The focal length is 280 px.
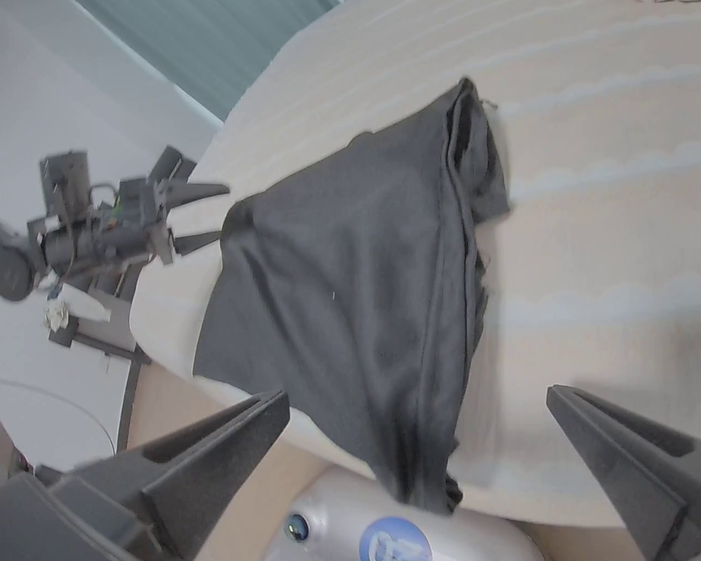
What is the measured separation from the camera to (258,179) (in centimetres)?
42.8

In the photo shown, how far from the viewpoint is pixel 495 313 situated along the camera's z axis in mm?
130

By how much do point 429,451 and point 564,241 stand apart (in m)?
0.121

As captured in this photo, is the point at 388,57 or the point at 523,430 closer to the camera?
the point at 523,430

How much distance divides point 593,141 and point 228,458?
22.2cm

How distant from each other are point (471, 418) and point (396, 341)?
0.173 feet

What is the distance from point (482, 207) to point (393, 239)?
0.054 meters

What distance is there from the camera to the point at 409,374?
0.431 feet

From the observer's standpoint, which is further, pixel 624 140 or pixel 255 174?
pixel 255 174

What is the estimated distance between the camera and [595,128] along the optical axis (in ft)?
0.381

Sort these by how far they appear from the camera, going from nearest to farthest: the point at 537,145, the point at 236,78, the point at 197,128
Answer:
the point at 537,145 < the point at 236,78 < the point at 197,128

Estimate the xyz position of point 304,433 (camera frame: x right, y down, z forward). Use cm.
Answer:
(-3.6, 11.1, 19.9)

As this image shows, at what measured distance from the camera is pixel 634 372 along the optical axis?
0.252 ft

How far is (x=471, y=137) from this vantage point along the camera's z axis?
6.00 inches

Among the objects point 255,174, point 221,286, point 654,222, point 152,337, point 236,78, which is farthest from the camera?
point 236,78

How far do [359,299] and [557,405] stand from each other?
10.8 centimetres

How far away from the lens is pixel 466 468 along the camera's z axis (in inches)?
4.56

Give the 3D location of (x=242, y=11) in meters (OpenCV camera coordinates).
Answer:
(-0.765, -1.605, 1.285)

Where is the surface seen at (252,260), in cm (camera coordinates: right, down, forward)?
(-9.1, -1.7, 26.4)

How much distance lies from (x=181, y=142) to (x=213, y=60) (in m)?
0.704

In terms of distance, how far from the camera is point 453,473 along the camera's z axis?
120 millimetres

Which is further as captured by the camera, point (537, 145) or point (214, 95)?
point (214, 95)

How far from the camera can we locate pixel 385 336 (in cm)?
14.1
